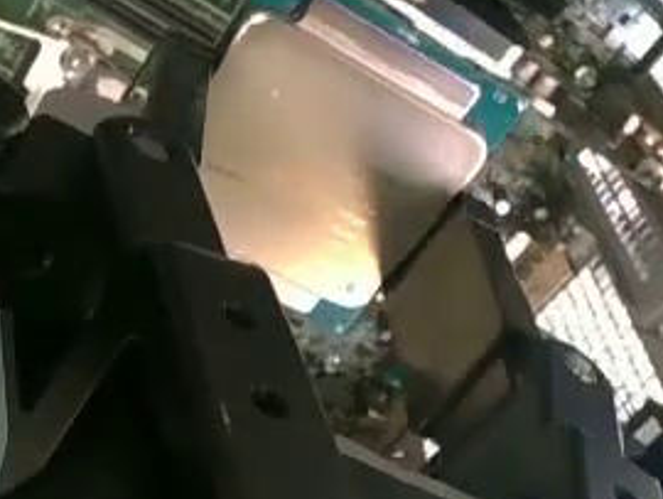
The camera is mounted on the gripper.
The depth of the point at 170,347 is 81 millimetres.
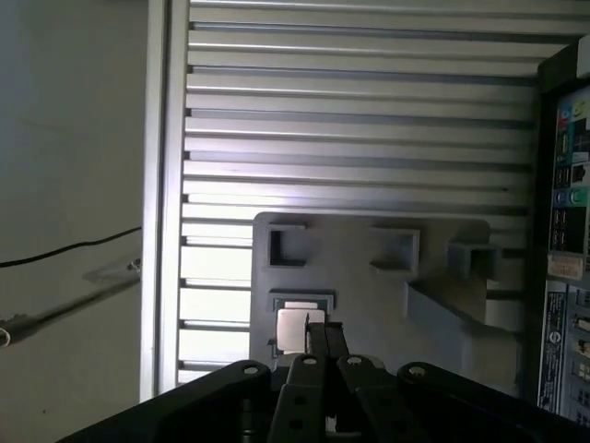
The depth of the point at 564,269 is 300 millimetres.
